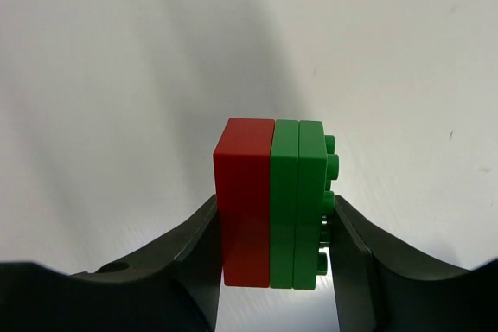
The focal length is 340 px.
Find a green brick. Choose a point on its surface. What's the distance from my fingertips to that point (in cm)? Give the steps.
Where the fingertips would meet: pixel (276, 202), depth ~ 14.9 cm
Green brick: pixel (287, 129), depth ~ 13.0 cm
Ahead = object depth - fingertip depth = 13.0 - 14.9 = -1.9 cm
Right of the fingertips ~ 0.4 cm
Down from the fingertips ~ -3.1 cm
Straight-line distance = sqrt(ahead**2 + right**2 + down**2) = sqrt((-1.9)**2 + 0.4**2 + (-3.1)**2) = 3.7 cm
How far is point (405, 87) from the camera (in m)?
0.26
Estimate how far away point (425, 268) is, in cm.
7.1
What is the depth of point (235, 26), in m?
0.25
